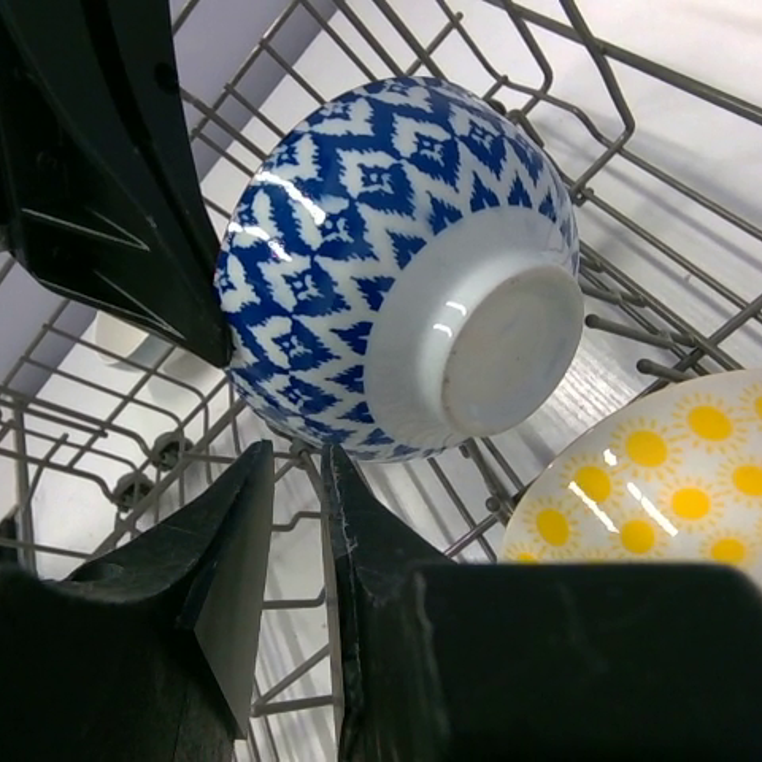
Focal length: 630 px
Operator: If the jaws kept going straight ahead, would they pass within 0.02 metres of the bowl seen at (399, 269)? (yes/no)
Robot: no
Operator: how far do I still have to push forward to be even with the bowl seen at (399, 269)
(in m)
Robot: 0.031
